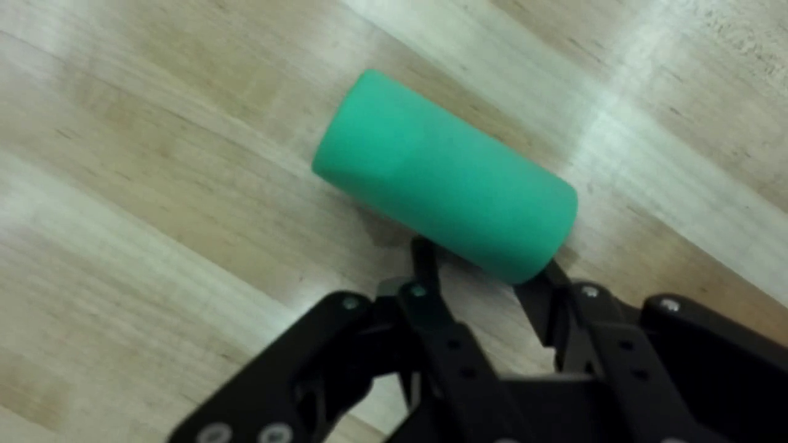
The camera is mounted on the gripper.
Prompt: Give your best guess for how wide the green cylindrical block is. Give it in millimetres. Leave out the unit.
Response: 35

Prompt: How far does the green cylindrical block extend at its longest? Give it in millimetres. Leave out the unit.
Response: 75

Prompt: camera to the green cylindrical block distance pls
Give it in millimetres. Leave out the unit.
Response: 126

